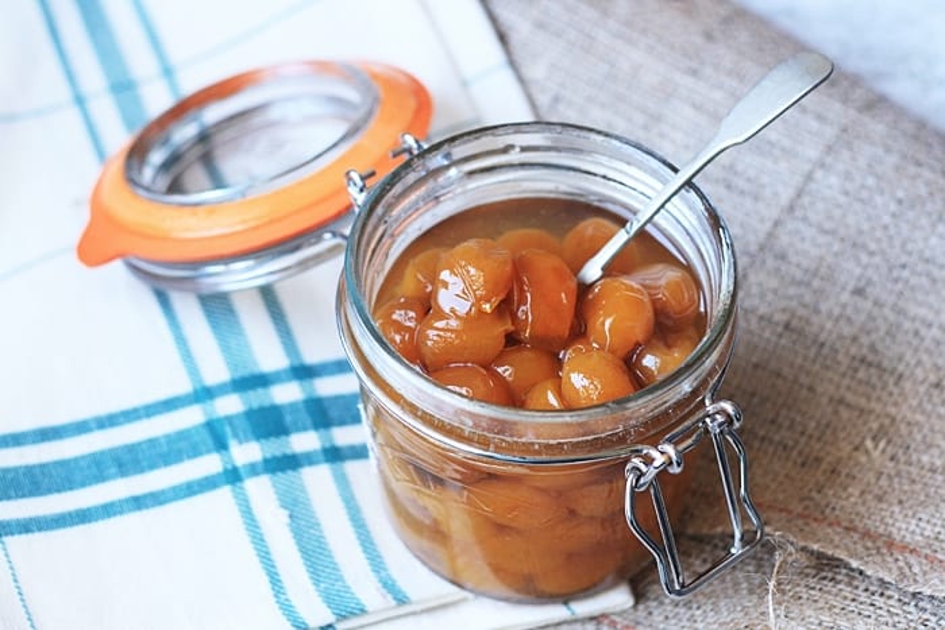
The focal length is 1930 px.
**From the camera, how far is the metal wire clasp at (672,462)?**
approximately 43.5 centimetres

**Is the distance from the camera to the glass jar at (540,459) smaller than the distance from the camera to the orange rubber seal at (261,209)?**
yes

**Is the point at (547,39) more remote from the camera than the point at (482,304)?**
yes

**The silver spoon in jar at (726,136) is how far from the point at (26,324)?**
approximately 21.4 centimetres

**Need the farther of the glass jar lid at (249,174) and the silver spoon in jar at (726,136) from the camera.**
the glass jar lid

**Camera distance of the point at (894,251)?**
approximately 54.2 centimetres

